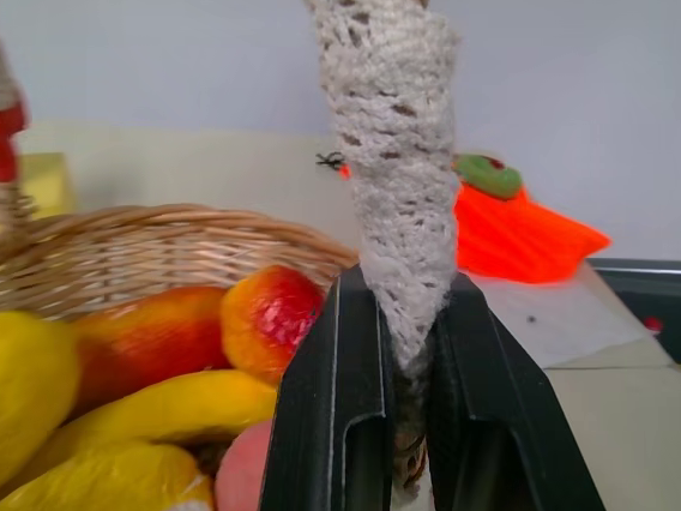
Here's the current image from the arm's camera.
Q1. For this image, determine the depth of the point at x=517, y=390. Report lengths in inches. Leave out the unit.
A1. 2.4

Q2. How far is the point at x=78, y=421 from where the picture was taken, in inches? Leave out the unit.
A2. 7.5

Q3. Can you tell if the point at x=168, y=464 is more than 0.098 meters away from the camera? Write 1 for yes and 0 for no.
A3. 1

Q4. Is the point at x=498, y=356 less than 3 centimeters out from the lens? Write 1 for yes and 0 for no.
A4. 0

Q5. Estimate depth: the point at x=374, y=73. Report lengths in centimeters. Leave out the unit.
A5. 6.2

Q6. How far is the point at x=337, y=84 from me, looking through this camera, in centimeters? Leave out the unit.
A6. 6.3

